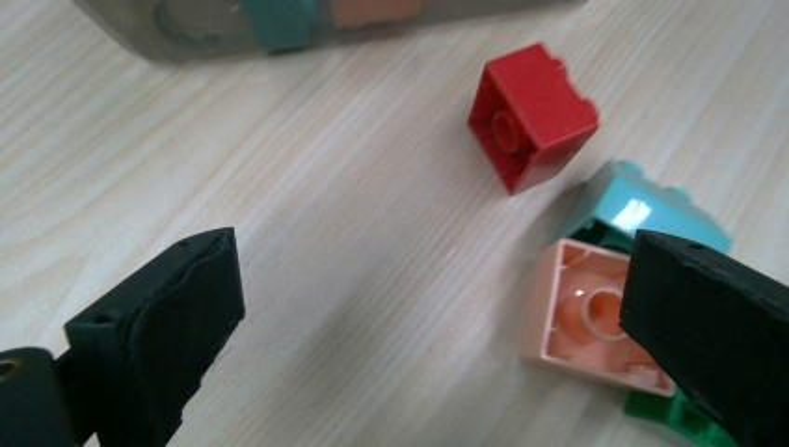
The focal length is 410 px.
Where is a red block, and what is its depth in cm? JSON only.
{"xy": [533, 120], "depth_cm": 11.1}
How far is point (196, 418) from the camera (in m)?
0.116
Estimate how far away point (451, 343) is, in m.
0.122
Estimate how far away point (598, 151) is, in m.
0.141
